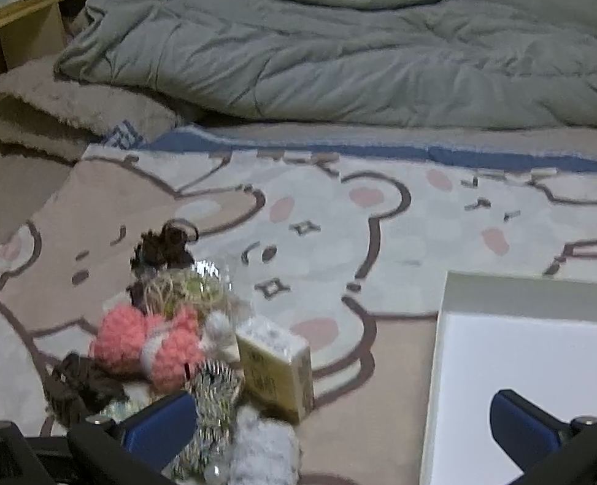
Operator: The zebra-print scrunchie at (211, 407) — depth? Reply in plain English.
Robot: It's about 12.7 inches away.
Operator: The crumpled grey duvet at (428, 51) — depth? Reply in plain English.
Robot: It's about 30.9 inches away.
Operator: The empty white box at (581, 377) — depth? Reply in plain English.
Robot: It's about 12.8 inches away.
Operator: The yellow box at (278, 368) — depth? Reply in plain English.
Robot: It's about 12.1 inches away.
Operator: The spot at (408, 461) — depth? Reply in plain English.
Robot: It's about 11.8 inches away.
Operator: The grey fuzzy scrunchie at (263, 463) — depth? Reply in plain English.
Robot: It's about 10.9 inches away.
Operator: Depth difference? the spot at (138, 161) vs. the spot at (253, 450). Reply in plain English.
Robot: Approximately 15.7 inches.
